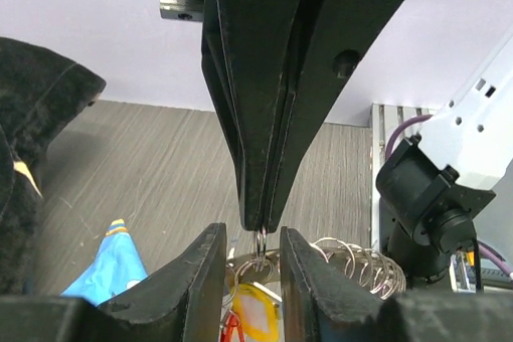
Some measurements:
1. How far left or right should I steer the arm to line up with the blue cloth near (x=117, y=269)? (Unit: cm) Roughly is fine. Return JSON. Positive means left.
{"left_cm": 15}
2. How far should the end effector advance along its axis to be level with the blue cloth near (x=117, y=269)? (Unit: cm) Roughly is fine. Return JSON.
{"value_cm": 12}
